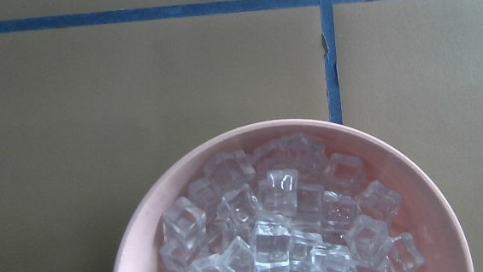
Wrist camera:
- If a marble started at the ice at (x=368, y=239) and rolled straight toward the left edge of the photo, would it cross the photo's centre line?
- yes
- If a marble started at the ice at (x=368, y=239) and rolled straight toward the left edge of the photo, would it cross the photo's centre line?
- yes
